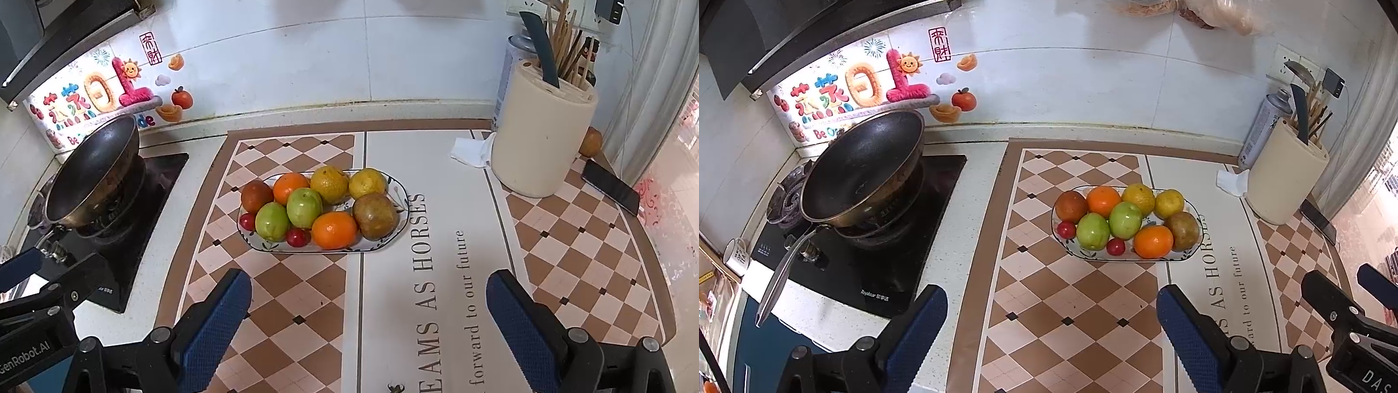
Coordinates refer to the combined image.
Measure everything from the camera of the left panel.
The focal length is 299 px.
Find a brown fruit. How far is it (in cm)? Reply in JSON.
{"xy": [375, 216], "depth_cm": 40.1}
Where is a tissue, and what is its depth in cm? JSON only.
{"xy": [471, 152], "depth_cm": 54.6}
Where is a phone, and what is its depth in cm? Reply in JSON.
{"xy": [611, 188], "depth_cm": 46.2}
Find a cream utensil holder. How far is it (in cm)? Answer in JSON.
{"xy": [543, 135], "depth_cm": 38.5}
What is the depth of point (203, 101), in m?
0.597
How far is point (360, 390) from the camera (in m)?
0.303
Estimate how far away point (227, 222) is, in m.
0.485
